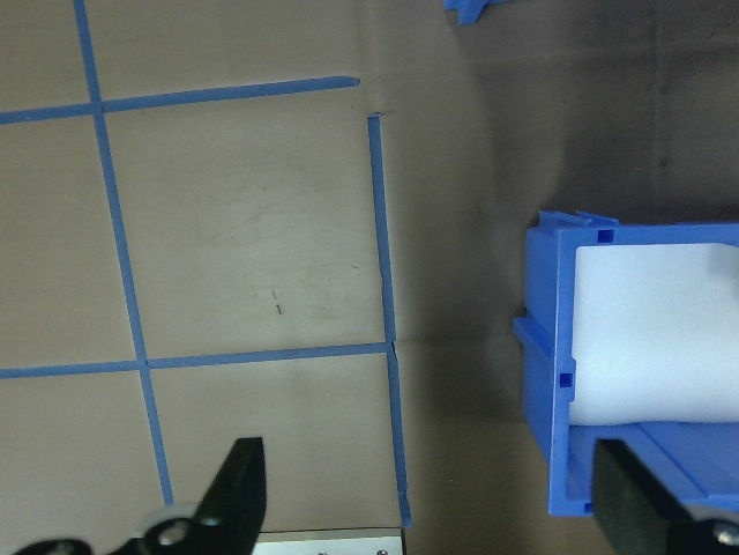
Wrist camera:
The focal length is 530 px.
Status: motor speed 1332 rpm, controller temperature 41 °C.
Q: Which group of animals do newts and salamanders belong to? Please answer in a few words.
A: Amphibians.
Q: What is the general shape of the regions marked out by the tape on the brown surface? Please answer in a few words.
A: Roughly rectangular.
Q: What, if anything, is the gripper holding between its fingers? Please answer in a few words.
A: Nothing; it is empty.
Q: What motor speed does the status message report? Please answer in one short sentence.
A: The reported motor speed is 1332 rpm.
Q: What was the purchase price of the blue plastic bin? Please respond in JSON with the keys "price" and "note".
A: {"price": null, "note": "The purchase price cannot be determined from the photo."}
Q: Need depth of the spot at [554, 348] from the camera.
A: approx. 14.0 inches
